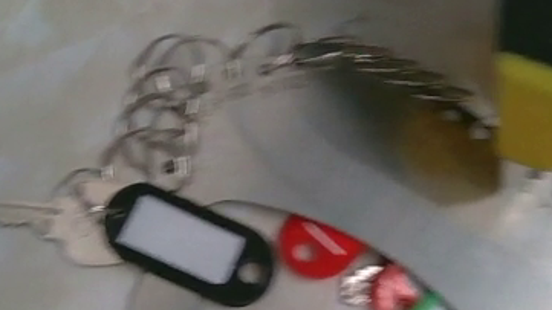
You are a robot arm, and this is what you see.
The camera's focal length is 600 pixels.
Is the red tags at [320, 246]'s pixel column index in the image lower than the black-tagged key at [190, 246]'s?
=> no
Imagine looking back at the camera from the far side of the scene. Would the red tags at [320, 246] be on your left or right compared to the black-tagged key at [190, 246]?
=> left
